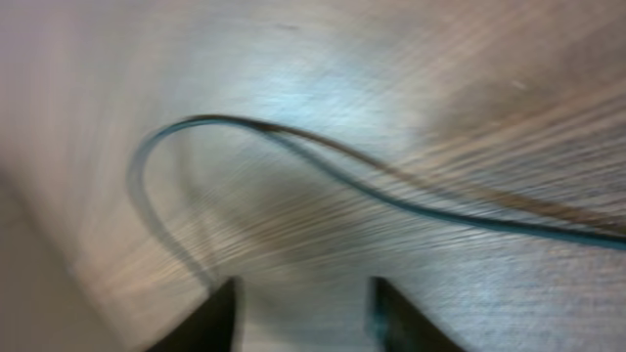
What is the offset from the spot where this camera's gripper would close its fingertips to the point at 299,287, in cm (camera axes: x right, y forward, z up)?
(-0.6, 10.2, -3.5)

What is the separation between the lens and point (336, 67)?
0.12m

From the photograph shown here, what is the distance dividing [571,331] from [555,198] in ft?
0.17

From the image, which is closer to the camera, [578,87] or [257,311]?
[578,87]

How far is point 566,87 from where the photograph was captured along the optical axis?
8.4cm

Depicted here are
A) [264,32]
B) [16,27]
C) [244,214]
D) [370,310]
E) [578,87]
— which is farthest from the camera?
[16,27]

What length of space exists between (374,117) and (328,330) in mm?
144

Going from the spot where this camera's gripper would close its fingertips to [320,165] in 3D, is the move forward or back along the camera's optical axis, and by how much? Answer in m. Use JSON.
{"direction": "forward", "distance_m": 0.050}

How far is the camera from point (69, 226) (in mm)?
496

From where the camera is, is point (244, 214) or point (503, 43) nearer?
point (503, 43)

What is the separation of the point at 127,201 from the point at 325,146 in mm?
250

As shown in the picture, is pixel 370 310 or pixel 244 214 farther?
pixel 244 214

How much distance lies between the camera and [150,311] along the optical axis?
1.417 ft

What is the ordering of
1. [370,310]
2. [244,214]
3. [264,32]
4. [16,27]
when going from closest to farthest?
[264,32] → [370,310] → [244,214] → [16,27]

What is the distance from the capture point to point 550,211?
0.323 ft

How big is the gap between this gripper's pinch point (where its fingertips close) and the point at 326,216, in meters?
0.06

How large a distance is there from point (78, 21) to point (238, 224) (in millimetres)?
176

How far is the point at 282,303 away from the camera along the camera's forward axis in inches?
8.55

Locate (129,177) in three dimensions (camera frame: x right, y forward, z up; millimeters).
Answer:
(-158, 277, -2)

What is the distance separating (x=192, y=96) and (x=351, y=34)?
104 mm

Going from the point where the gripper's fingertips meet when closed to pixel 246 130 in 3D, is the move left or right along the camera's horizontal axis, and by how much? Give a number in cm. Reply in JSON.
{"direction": "left", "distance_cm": 3.2}

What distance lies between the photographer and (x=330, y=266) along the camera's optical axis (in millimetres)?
171

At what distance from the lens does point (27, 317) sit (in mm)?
679

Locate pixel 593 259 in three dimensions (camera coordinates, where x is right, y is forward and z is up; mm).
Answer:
(88, 97, -26)

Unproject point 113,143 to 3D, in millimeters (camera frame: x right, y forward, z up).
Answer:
(-164, 264, 27)

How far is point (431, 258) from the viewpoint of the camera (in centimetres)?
13.1

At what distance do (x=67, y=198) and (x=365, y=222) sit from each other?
0.46 meters
